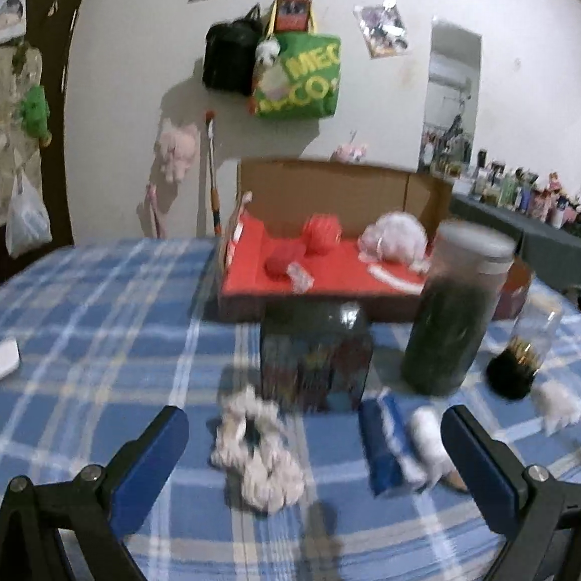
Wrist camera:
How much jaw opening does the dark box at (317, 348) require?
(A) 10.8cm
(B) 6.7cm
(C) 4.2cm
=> B
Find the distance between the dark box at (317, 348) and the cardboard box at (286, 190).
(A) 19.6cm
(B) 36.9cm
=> B
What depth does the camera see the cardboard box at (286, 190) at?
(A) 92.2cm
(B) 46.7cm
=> B
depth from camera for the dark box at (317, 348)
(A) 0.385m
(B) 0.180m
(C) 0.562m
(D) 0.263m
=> B
